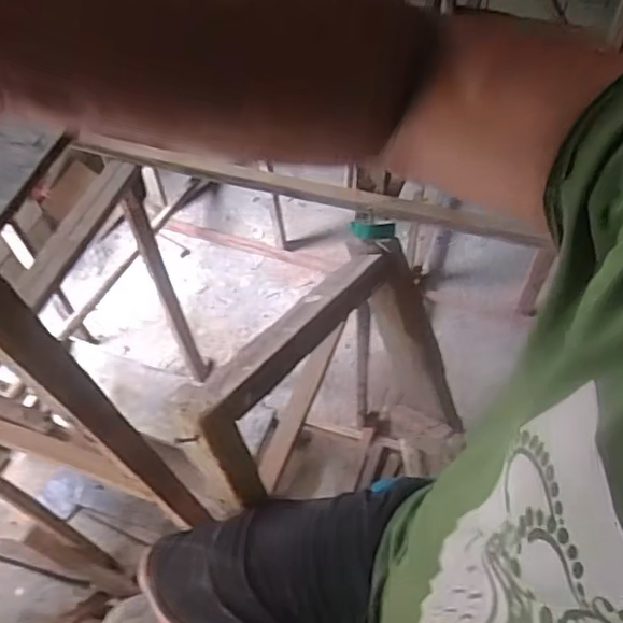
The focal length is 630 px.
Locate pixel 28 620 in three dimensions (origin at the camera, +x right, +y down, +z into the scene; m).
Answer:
(-1.036, 1.133, 2.438)

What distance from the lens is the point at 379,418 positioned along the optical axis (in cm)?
274.0

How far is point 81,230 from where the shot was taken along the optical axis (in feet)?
5.429

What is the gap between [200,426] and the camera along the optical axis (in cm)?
67.7

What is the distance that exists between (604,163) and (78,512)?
2824 millimetres

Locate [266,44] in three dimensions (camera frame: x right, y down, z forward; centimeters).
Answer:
(-2.2, -13.2, 30.8)

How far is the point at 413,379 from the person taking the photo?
3.206 ft

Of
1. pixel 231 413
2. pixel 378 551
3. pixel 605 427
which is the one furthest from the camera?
pixel 231 413

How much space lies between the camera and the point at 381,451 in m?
2.779

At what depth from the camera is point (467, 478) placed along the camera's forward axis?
45.7cm

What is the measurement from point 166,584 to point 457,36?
24.81 inches

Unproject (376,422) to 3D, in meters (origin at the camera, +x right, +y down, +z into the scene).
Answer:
(0.285, 0.476, 2.758)

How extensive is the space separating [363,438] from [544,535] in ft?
8.383

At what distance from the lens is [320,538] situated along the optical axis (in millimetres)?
659

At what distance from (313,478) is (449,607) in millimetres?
2479

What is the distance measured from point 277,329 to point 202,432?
154mm

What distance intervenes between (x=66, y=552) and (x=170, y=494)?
5.145 feet

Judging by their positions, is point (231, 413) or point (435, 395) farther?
point (435, 395)

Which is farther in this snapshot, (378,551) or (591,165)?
(378,551)

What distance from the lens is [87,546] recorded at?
228.5 cm

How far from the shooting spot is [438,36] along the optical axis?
311 millimetres

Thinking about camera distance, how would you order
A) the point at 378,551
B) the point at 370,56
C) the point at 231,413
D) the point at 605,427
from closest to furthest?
the point at 605,427
the point at 370,56
the point at 378,551
the point at 231,413

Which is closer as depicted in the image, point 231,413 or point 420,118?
point 420,118
